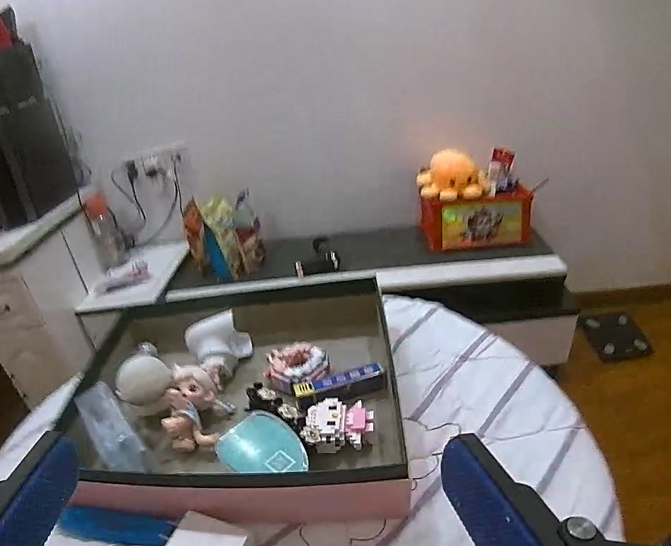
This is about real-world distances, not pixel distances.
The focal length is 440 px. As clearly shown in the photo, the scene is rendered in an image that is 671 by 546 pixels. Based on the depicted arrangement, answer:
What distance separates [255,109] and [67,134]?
689mm

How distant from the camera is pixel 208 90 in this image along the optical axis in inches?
48.95

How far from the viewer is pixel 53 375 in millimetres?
1112

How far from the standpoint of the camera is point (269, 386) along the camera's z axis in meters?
0.386

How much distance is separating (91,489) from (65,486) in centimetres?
22.3

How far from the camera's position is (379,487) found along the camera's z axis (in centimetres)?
24.3

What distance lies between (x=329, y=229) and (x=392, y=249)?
25.5 centimetres

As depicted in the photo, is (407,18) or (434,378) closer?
(434,378)

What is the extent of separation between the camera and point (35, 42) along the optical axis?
3.628 ft

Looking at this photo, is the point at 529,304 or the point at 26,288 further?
the point at 529,304

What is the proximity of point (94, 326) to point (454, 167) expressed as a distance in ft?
3.848

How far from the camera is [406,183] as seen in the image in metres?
1.387

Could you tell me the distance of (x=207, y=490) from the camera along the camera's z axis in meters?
0.245

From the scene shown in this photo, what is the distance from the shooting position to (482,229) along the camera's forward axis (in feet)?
4.011

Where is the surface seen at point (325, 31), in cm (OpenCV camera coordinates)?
(0.0, -72.5, 116.8)

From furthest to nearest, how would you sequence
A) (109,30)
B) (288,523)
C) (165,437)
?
(109,30) > (165,437) > (288,523)

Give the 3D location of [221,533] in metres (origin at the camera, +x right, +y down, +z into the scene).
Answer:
(-0.068, 0.169, 0.239)

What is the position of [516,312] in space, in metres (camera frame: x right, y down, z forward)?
(0.518, 0.100, 1.163)

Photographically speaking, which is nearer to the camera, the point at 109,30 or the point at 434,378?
the point at 434,378

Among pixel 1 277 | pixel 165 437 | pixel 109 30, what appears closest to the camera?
pixel 165 437

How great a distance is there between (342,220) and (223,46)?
0.681 meters

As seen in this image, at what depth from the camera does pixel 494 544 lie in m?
0.077

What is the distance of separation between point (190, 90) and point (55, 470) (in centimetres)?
137.4
